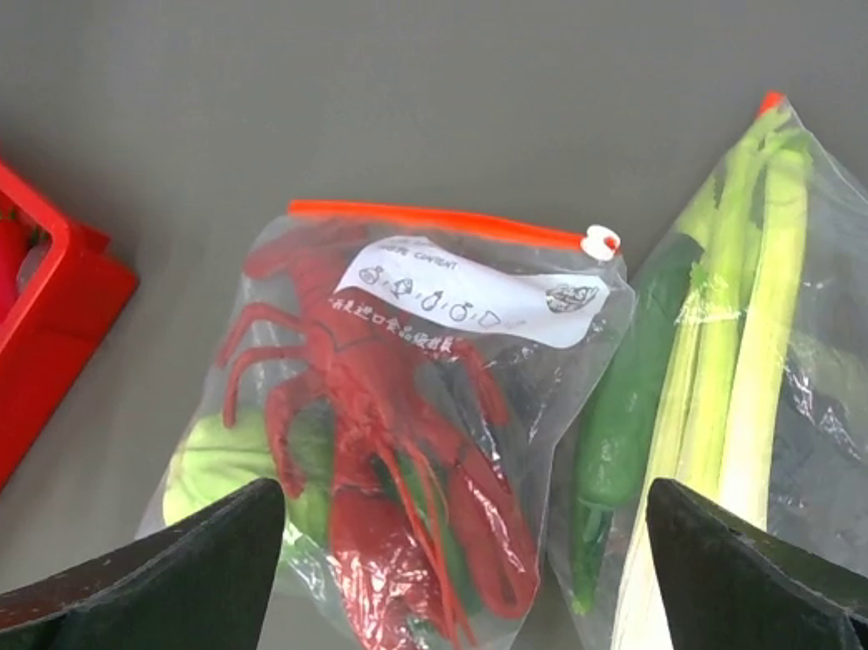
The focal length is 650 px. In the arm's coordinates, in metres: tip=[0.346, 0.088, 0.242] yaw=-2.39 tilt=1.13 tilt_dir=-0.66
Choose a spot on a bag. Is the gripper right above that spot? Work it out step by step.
Bag: pixel (411, 356)
Spot straight below the gripper: (583, 528)
Gap right in the image: about -0.081 m
Gap up in the image: about 0.086 m
Image right, in the arm's axes = (cos(yaw), sin(yaw)) = (cos(-2.39), sin(-2.39)) = (-0.731, -0.683)
Image up, in the arm's axes = (-sin(yaw), cos(yaw)) = (0.683, -0.731)
Move = gap right * image right + gap up * image up = -0.081 * (-0.731, -0.683) + 0.086 * (0.683, -0.731) = (0.118, -0.008) m
New position = tip + move = (0.346, 0.088) + (0.118, -0.008) = (0.464, 0.080) m
Distance to move = sqrt(0.118^2 + (-0.008)^2) = 0.118 m
Lined up (within 0.02 m)? 0.118 >= 0.02, so no
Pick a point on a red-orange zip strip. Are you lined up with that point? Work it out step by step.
Red-orange zip strip: pixel (483, 225)
Spot straight below the gripper: (583, 528)
Gap right in the image: about -0.057 m
Gap up in the image: about 0.181 m
Image right, in the arm's axes = (cos(yaw), sin(yaw)) = (cos(-2.39), sin(-2.39)) = (-0.731, -0.683)
Image up, in the arm's axes = (-sin(yaw), cos(yaw)) = (0.683, -0.731)
Move = gap right * image right + gap up * image up = -0.057 * (-0.731, -0.683) + 0.181 * (0.683, -0.731) = (0.165, -0.093) m
New position = tip + move = (0.346, 0.088) + (0.165, -0.093) = (0.511, -0.005) m
Distance to move = sqrt(0.165^2 + (-0.093)^2) = 0.189 m
Lined up (within 0.02 m)? 0.189 >= 0.02, so no
